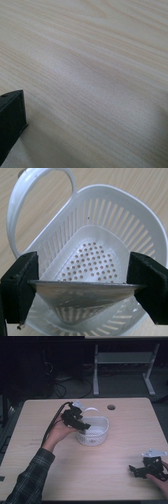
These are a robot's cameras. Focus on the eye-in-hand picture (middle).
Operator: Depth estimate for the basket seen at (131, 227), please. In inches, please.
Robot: It's about 8 inches away.
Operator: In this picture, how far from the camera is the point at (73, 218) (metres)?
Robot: Roughly 0.19 metres from the viewpoint.
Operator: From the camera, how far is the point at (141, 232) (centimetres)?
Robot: Maybe 18 centimetres.
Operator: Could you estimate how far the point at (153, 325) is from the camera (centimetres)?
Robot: I'd estimate 21 centimetres.
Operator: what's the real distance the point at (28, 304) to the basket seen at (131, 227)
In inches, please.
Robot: Around 6 inches, point to point.
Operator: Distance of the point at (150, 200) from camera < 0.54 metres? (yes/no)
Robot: yes
